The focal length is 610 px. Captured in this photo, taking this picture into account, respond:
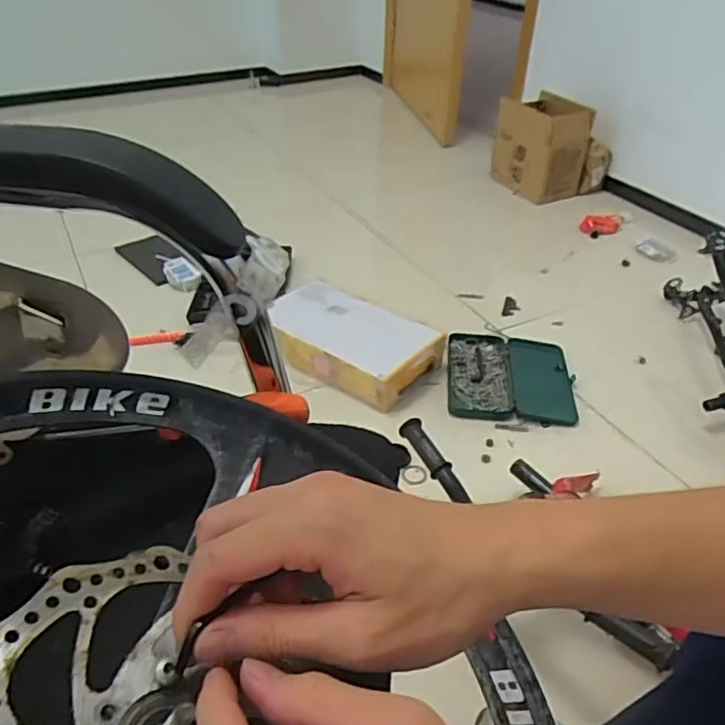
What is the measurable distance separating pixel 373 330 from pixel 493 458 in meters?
0.373

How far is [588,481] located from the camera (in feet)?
3.223

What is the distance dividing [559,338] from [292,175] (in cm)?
100.0

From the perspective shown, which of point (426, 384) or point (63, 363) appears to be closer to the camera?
point (63, 363)

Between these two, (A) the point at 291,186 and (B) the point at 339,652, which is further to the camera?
(A) the point at 291,186

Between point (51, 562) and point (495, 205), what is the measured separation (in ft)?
6.217

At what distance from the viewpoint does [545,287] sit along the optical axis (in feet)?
5.157

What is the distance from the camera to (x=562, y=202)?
1.966 m

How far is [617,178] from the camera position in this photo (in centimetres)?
197.9

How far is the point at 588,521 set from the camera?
237mm

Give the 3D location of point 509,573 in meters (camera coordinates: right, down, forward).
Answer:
(0.054, 0.078, 0.222)

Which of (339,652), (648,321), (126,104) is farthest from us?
(126,104)

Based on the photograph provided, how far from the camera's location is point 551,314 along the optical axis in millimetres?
1455

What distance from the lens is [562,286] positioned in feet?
5.129

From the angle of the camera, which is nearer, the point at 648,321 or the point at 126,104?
the point at 648,321

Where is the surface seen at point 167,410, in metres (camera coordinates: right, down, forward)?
(-0.119, 0.030, 0.369)

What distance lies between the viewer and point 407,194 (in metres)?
2.094

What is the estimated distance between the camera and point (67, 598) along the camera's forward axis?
235mm

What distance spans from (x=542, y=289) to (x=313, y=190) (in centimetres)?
76.1

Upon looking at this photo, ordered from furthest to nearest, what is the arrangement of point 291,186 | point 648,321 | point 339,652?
point 291,186
point 648,321
point 339,652

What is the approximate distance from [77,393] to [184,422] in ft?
0.207

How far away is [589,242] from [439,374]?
31.19 inches

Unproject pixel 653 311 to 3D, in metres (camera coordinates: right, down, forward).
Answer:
(0.681, -0.117, 1.463)
